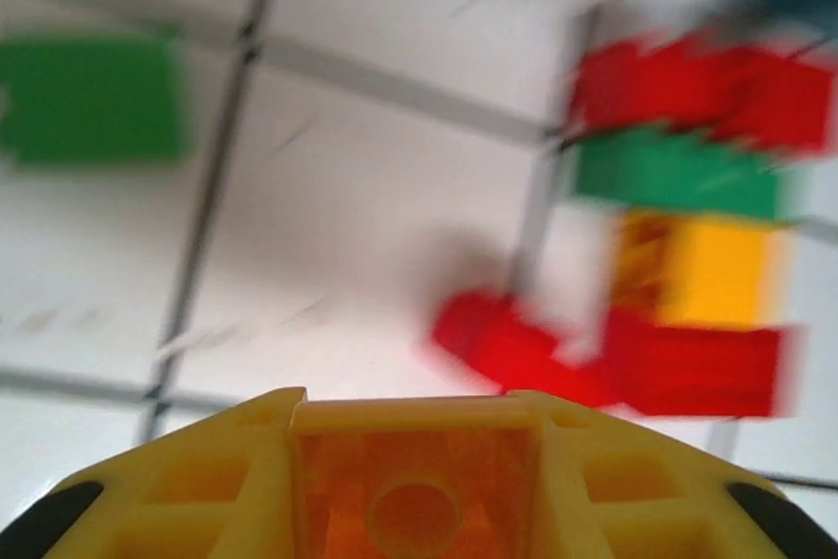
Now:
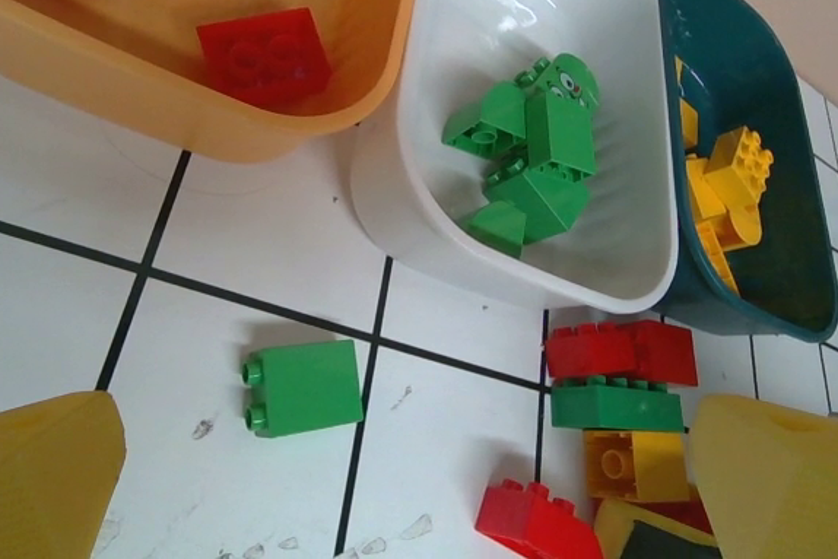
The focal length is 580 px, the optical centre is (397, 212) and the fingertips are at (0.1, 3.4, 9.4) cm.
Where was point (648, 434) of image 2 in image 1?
[718, 227]
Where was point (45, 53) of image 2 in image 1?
out of view
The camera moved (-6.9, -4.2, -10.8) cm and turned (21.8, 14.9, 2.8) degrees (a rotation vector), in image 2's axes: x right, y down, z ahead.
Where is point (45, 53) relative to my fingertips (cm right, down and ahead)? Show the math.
In image 1: out of view, so can't triangulate
Depth ≈ 17.1 cm
Right of the camera = (x − centre x) × depth / focal length = (45 − 397) × 17.1 / 580 = -10.4 cm
Down from the camera = (y − centre y) × depth / focal length = (53 − 212) × 17.1 / 580 = -4.7 cm
From the fingertips = (right, down, depth) − fingertips = (-10.4, -4.7, 17.1) − (0.1, 3.4, 9.4) = (-10.5, -8.1, 7.7) cm
Would the fingertips close on that exact spot? no
